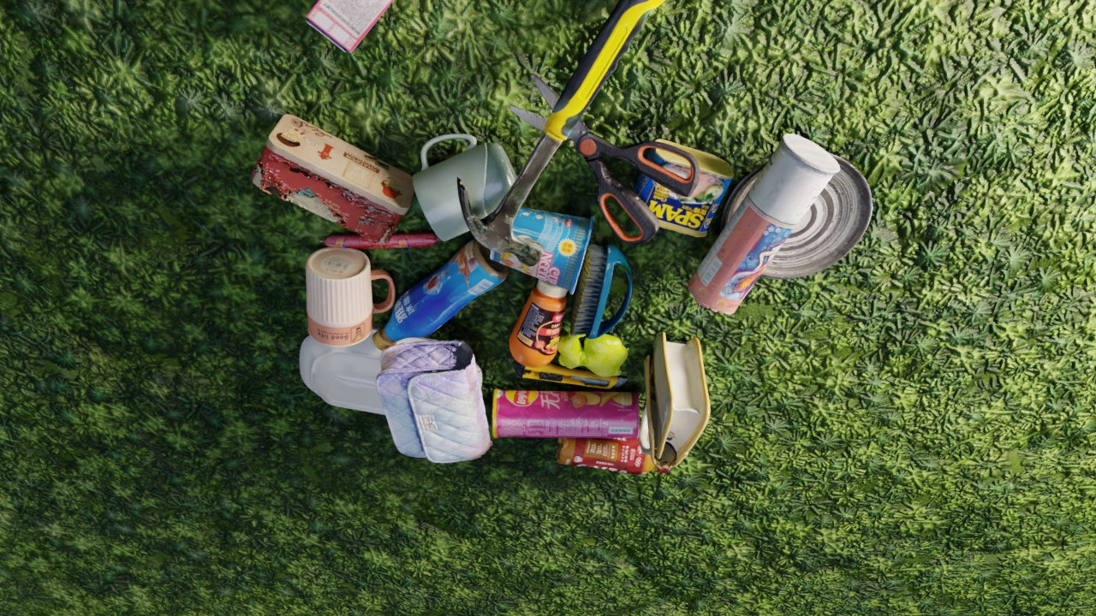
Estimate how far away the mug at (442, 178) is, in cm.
89.9
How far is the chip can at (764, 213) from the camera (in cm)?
90.9
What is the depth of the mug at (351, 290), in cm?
101.6
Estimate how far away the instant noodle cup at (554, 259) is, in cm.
95.0
